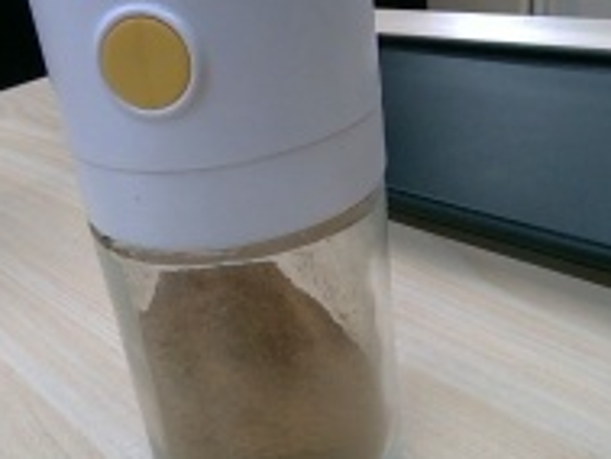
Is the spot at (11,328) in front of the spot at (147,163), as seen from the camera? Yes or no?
No
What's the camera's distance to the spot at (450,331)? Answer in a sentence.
The depth is 9.6 inches.
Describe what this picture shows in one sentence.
A clear container with a white top and a round yellow button holds brown powder on a light wood-grain surface, with a dark panel behind it.
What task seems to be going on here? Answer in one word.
Unclear
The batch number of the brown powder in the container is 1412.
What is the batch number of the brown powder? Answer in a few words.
1412
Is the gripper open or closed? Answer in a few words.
No gripper is visible.
